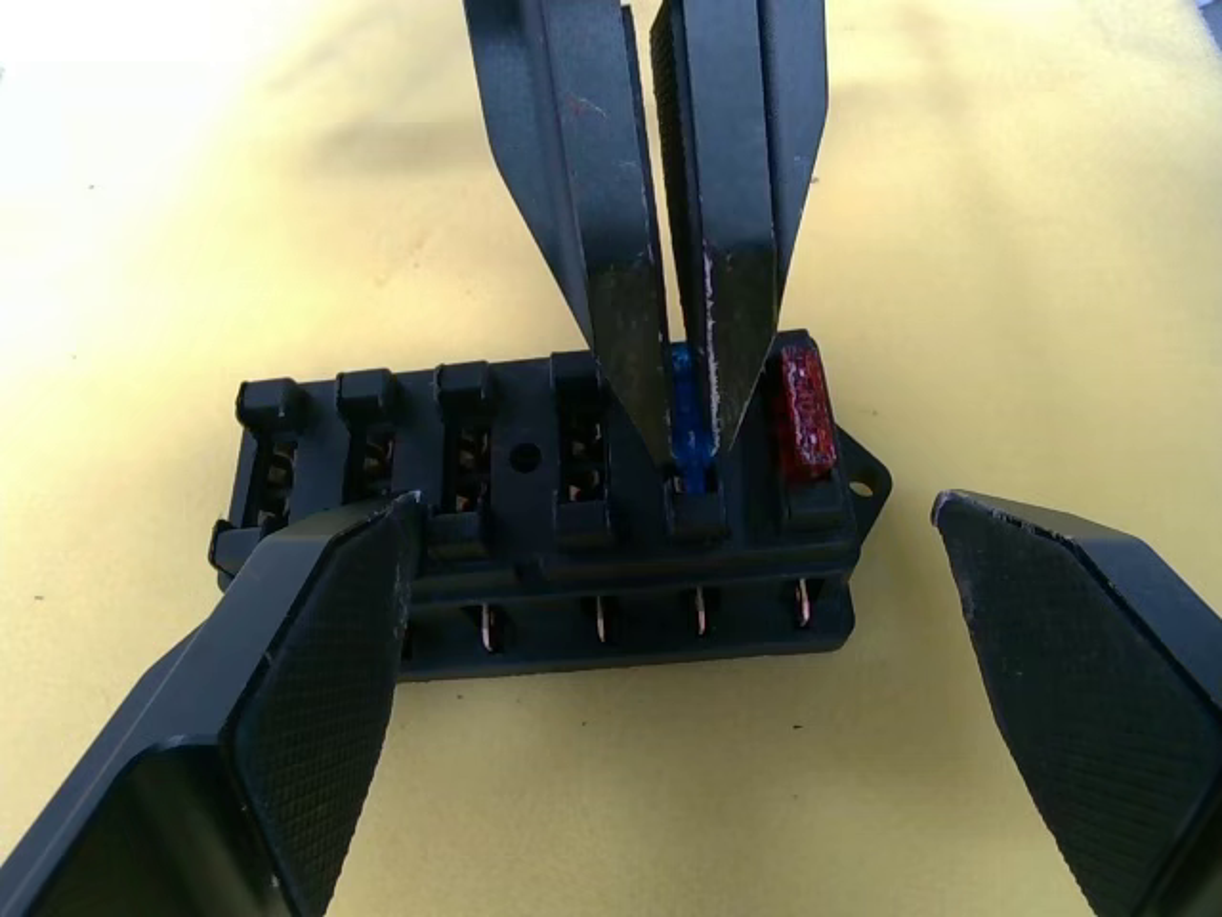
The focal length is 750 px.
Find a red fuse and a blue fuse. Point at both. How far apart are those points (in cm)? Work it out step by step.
Red fuse: pixel (804, 405), depth ≈ 10.2 cm
Blue fuse: pixel (690, 430), depth ≈ 9.6 cm
Difference in the image plane ≈ 1.7 cm
Depth difference = 10.2 - 9.6 = 0.6 cm
Total distance = √(difference in the image plane² + depth difference²) = √(1.7² + 0.6²) = 1.8 cm
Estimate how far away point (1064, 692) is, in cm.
7.3
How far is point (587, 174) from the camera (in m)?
0.074
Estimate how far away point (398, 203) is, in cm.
17.3
